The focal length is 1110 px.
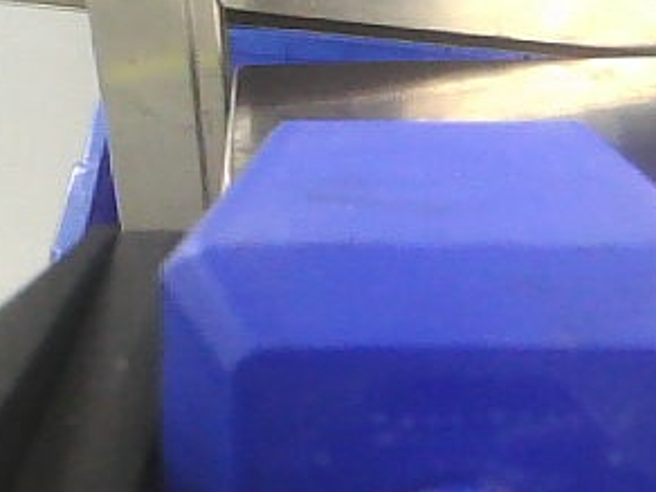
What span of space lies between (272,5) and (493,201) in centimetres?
50.2

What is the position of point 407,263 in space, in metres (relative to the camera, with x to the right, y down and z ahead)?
(0.005, 0.001, 0.078)

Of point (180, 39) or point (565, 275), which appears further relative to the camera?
point (180, 39)

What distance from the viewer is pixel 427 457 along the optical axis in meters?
0.076

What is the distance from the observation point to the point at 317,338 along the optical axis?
0.240 feet

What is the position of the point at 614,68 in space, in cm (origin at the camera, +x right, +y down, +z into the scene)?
(15.6, -9.6, 59.3)

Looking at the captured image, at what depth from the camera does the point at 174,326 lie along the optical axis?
8.0 centimetres

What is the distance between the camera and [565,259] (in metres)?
0.076

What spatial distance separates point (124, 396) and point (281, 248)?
0.020 m

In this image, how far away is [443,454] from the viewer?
7.6 cm

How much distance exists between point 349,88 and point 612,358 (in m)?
0.505

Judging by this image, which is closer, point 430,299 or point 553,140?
point 430,299

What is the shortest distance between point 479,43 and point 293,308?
0.553 meters

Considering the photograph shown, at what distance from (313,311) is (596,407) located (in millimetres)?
19

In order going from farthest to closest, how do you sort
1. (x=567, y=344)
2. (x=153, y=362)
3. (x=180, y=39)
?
(x=180, y=39) → (x=153, y=362) → (x=567, y=344)

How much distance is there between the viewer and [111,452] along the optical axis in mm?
84

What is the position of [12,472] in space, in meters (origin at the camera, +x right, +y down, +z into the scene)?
(-0.021, 0.015, 0.081)

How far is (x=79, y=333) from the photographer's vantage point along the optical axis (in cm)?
9.7

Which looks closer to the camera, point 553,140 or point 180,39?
point 553,140

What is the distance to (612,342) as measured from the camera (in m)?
0.072

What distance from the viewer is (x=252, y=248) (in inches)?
3.13

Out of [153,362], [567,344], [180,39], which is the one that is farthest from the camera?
[180,39]

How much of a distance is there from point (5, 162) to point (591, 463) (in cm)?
168.0
